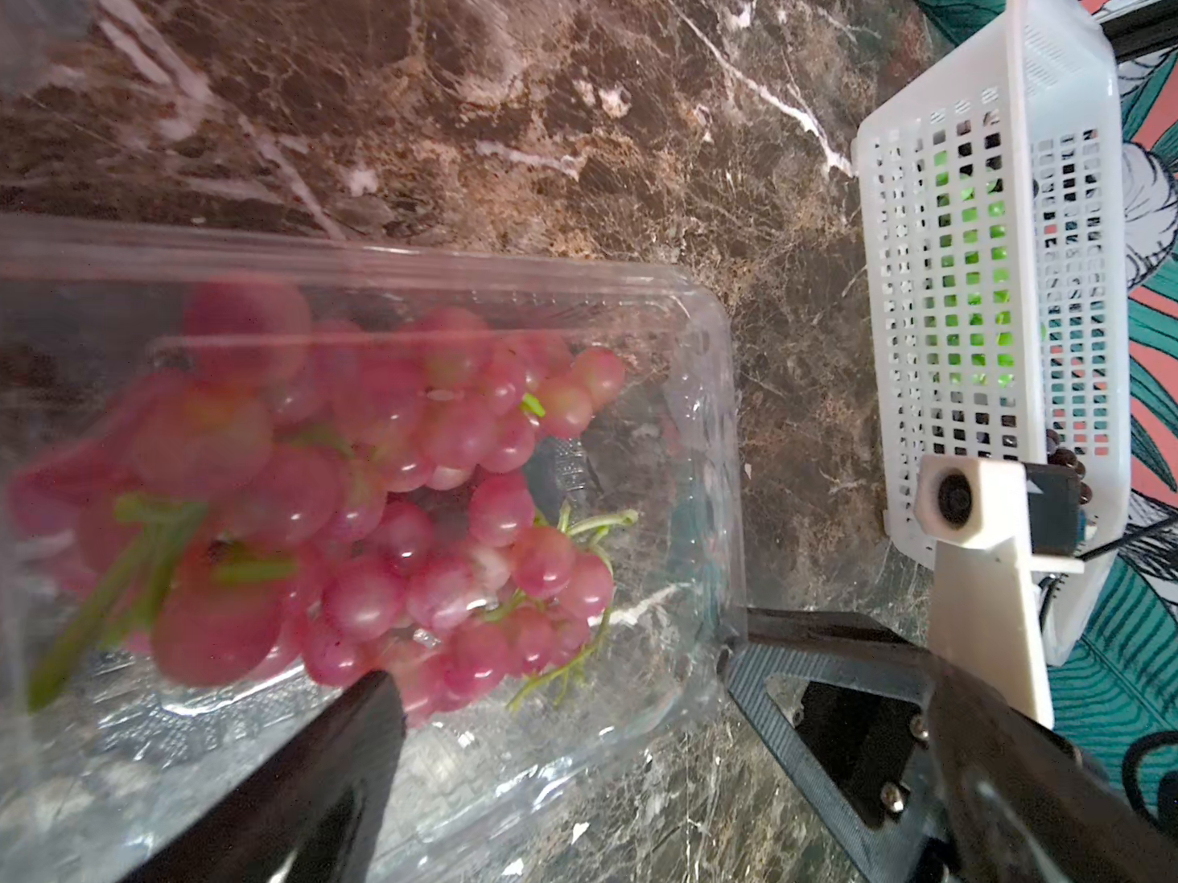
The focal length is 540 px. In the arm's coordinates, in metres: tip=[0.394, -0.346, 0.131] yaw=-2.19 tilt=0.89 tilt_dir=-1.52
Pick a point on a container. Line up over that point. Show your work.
Container: pixel (41, 306)
Where the gripper would land: (422, 568)
Gap right in the picture ≈ -0.082 m
Gap up in the picture ≈ 0.069 m
Picture right, in the arm's axes = (cos(yaw), sin(yaw)) = (cos(-2.19), sin(-2.19)) = (-0.580, -0.814)
Picture up, in the arm's axes = (-sin(yaw), cos(yaw)) = (0.814, -0.580)
Move = gap right × picture right + gap up × picture up = -0.082 × (-0.580, -0.814) + 0.069 × (0.814, -0.580) = (0.104, 0.027) m
New position = tip + move = (0.394, -0.346) + (0.104, 0.027) = (0.498, -0.319) m
Length of the move = √(0.104² + 0.027²) = 0.107 m
Already lined up (within 0.02 m)? 0.107 ≥ 0.02, so no
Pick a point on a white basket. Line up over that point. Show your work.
White basket: pixel (990, 152)
Where the gripper would land: (422, 568)
Gap right in the picture ≈ 0.242 m
Gap up in the picture ≈ 0.167 m
Picture right, in the arm's axes = (cos(yaw), sin(yaw)) = (cos(-2.19), sin(-2.19)) = (-0.580, -0.814)
Picture up, in the arm's axes = (-sin(yaw), cos(yaw)) = (0.814, -0.580)
Move = gap right × picture right + gap up × picture up = 0.242 × (-0.580, -0.814) + 0.167 × (0.814, -0.580) = (-0.004, -0.294) m
New position = tip + move = (0.394, -0.346) + (-0.004, -0.294) = (0.390, -0.640) m
Length of the move = √((-0.004)² + (-0.294)²) = 0.294 m
Already lined up (within 0.02 m)? 0.294 ≥ 0.02, so no
